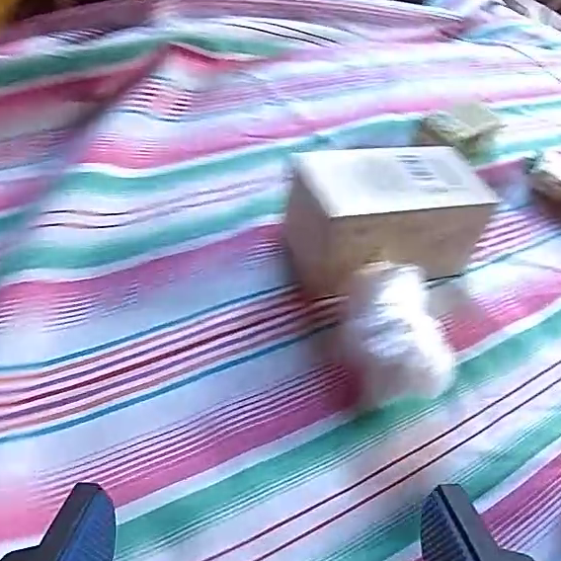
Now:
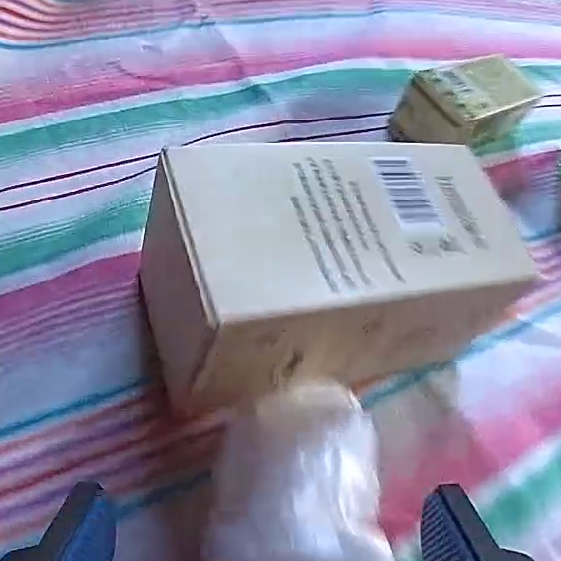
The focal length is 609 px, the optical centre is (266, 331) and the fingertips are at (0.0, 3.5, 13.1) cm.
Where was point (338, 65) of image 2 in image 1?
[369, 120]
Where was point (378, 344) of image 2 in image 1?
[419, 246]
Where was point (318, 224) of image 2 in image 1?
[374, 182]
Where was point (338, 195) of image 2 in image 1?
[380, 170]
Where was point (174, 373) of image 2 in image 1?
[308, 268]
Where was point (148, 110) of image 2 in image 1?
[261, 152]
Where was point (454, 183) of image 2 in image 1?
[443, 163]
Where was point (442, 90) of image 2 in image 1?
[438, 125]
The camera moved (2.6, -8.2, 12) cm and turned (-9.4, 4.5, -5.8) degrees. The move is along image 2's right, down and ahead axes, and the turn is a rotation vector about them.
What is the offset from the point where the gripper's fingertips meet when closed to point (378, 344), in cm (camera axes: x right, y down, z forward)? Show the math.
In image 1: (419, 246)
Lens distortion: small
With the camera's turn undone = (419, 246) rotated by (9.4, -4.5, 5.8) degrees = (386, 157)
Disparity in y = 157 − 344 = -187 px
Pixels from centre = 157 − 331 = -174 px
Depth = (focal length × move down − pixels from centre × move ahead) / disparity = (609 × (-8.2) − (-174) × 12) / (-187) = (-4993.8 − (-2088)) / (-187) = -2905.8 / (-187) = 15.5 cm
Right of the camera = (x − centre x) × depth / focal length = (378 − 266) × 15.5 / 609 = 2.9 cm
Down from the camera = (y − centre y) × depth / focal length = (344 − 331) × 15.5 / 609 = 0.3 cm
Offset = (right, down, depth) − fingertips = (2.9, 0.3, 15.5) − (0.0, 3.5, 13.1) = (2.9, -3.2, 2.4) cm
Would the fingertips close on that exact spot? no
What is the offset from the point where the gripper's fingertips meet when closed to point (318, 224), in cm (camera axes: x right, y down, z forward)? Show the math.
In image 1: (374, 182)
Lens distortion: small
With the camera's turn undone = (374, 182) rotated by (9.4, -4.5, 5.8) degrees = (350, 83)
Disparity in y = 83 − 224 = -141 px
Pixels from centre = 83 − 331 = -248 px
Depth = (focal length × move down − pixels from centre × move ahead) / disparity = (609 × (-8.2) − (-248) × 12) / (-141) = (-4993.8 − (-2976)) / (-141) = -2017.8 / (-141) = 14.3 cm
Right of the camera = (x − centre x) × depth / focal length = (318 − 266) × 14.3 / 609 = 1.2 cm
Down from the camera = (y − centre y) × depth / focal length = (224 − 331) × 14.3 / 609 = -2.5 cm
Offset = (right, down, depth) − fingertips = (1.2, -2.5, 14.3) − (0.0, 3.5, 13.1) = (1.2, -6.0, 1.2) cm
Would the fingertips close on that exact spot? no
